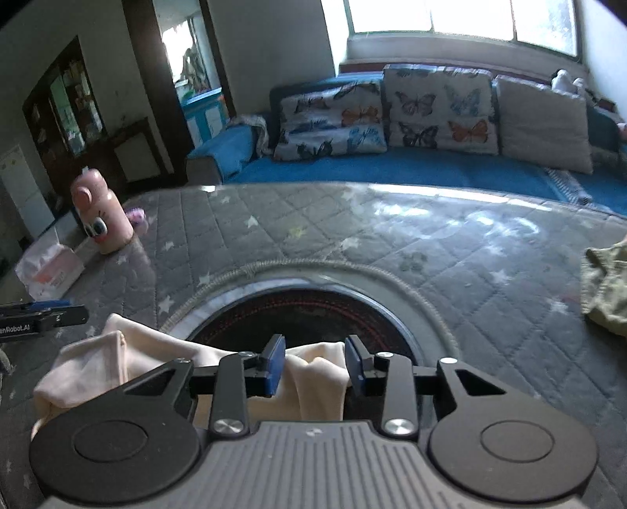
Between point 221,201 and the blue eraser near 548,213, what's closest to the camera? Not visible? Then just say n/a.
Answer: n/a
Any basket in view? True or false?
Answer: False.
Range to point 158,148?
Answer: 88.0 inches.
